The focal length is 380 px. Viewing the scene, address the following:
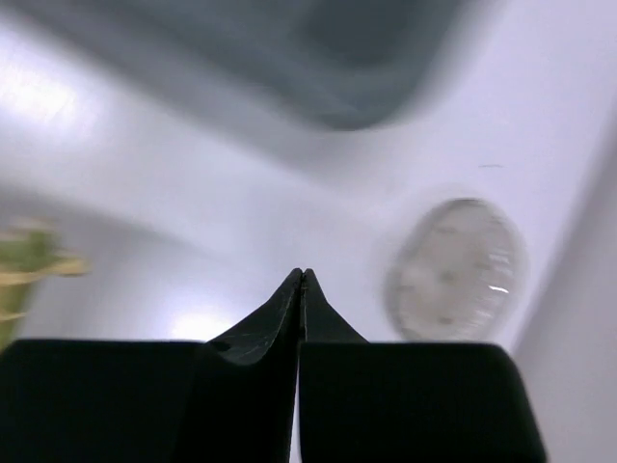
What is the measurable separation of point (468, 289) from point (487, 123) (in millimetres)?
162

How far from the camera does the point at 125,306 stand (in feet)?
0.835

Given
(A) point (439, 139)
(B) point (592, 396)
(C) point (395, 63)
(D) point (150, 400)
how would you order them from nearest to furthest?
1. (D) point (150, 400)
2. (C) point (395, 63)
3. (A) point (439, 139)
4. (B) point (592, 396)

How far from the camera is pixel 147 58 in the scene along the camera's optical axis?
0.235m

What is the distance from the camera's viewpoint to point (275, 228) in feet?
0.944

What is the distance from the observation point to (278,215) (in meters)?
0.287

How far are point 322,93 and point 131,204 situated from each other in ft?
0.515

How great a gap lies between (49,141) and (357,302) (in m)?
0.249

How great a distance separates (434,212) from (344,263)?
9.9cm

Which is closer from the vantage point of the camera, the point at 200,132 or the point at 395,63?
the point at 200,132

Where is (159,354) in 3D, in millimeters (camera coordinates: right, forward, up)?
(-14, 33, -11)

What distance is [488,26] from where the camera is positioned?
0.338 m

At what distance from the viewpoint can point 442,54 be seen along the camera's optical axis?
323 millimetres

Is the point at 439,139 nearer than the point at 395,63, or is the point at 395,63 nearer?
the point at 395,63

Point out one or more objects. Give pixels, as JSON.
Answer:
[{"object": "see-through plate", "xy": [455, 269]}]

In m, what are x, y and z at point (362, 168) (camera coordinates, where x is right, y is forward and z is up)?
(0.037, 0.309, 0.049)

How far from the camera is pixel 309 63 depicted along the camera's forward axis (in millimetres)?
276

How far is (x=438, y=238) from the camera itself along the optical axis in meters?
0.352
